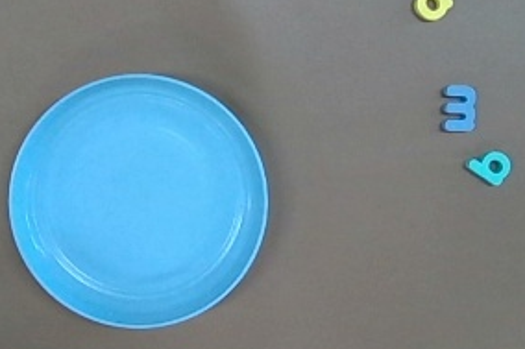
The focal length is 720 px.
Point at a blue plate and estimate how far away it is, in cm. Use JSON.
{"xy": [137, 202], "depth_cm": 56.9}
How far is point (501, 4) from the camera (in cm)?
56.4
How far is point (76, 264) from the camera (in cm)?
57.0
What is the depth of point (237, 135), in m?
0.554
